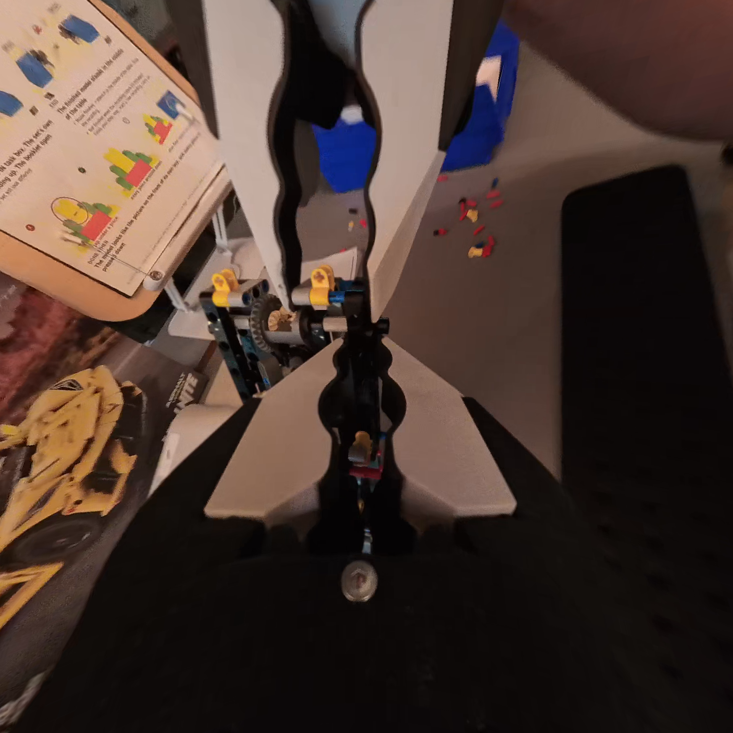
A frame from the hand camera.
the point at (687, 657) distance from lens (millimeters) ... 167
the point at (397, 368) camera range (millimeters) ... 109
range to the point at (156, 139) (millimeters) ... 394
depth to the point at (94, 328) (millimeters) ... 336
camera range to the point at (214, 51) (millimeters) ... 94
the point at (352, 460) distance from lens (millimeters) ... 146
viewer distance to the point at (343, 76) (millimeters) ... 120
